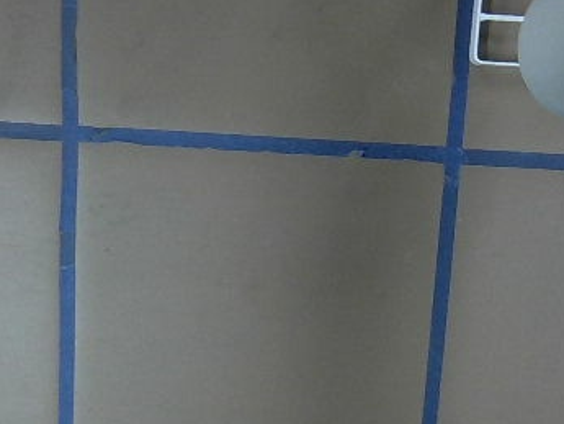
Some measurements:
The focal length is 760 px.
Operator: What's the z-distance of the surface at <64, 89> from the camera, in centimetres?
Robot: 46.5cm
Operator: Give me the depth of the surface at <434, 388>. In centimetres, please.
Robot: 48.5cm
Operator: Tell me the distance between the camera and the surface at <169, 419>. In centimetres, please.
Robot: 49.2cm
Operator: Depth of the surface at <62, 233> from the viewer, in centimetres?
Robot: 47.7cm
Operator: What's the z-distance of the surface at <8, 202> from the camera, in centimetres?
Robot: 47.5cm
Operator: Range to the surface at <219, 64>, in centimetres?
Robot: 46.1cm
